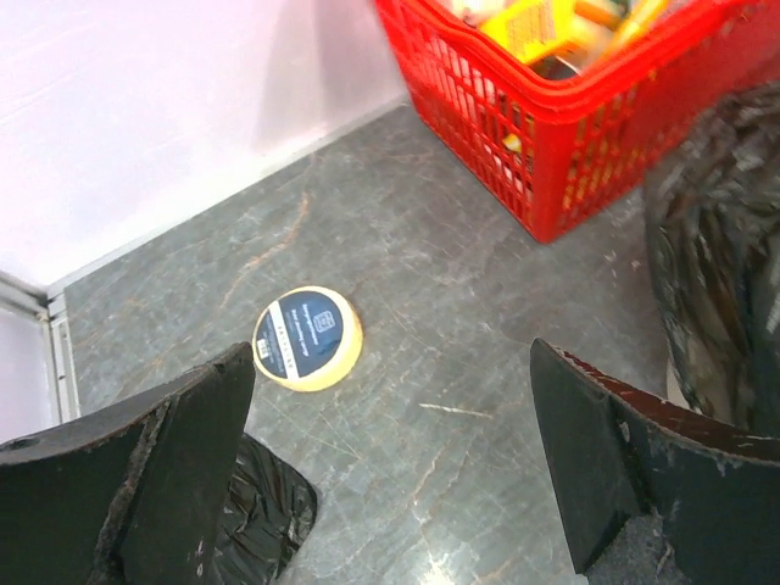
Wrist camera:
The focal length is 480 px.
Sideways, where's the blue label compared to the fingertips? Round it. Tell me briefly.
9cm to the left or so.
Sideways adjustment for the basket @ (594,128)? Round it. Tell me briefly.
Looks like 15cm to the right.
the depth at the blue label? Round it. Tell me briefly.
Roughly 48cm from the viewpoint.
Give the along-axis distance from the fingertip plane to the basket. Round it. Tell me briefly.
Approx. 23cm.
